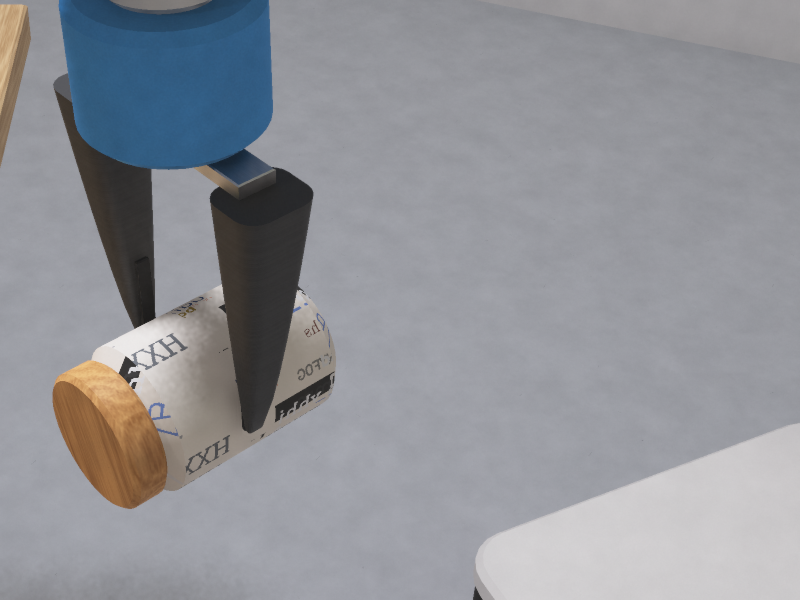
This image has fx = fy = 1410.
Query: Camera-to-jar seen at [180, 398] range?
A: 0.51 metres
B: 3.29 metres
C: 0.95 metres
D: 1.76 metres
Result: A
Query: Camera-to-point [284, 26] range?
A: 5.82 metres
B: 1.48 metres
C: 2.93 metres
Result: C
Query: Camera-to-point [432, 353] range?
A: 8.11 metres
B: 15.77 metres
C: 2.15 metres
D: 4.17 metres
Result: C
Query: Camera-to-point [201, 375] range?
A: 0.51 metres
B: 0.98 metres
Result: A
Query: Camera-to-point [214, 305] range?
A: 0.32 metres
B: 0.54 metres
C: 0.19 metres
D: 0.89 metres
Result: B
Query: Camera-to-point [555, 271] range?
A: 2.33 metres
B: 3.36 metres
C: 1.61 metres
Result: A
